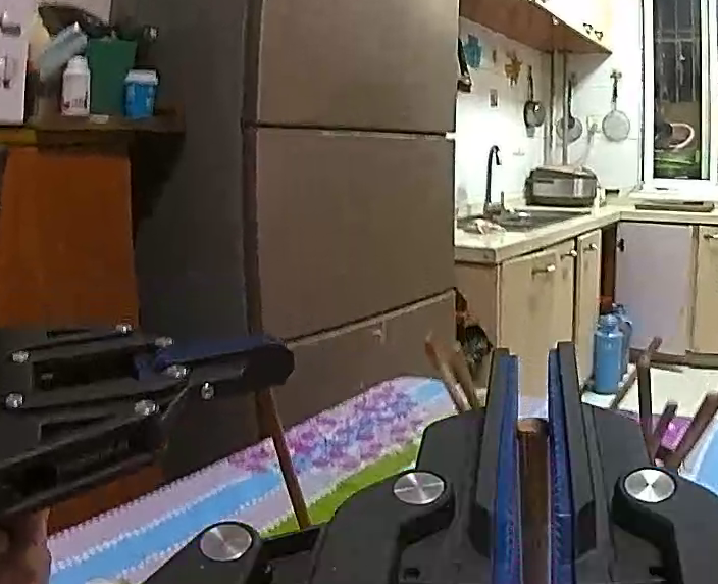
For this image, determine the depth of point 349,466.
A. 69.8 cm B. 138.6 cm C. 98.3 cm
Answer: A. 69.8 cm
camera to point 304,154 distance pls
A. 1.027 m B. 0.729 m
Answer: A. 1.027 m
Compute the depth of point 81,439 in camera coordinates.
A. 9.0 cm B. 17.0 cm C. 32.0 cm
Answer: B. 17.0 cm
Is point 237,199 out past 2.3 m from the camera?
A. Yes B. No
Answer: B. No
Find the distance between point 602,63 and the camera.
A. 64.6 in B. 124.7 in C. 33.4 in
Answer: B. 124.7 in
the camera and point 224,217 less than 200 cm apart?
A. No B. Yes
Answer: B. Yes
